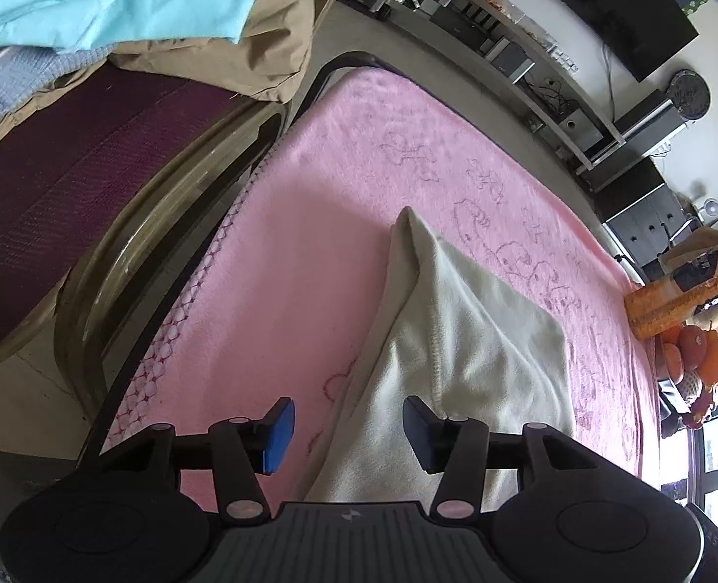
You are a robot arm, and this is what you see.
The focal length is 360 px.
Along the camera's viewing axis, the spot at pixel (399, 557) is 45 mm out.
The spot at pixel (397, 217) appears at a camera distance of 252 mm.
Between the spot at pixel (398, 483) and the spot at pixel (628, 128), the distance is 2551 mm.
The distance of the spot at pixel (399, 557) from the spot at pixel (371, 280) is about 195 mm.
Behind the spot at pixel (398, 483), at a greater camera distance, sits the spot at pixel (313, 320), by 48 mm.
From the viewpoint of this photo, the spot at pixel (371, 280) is 234 mm away.
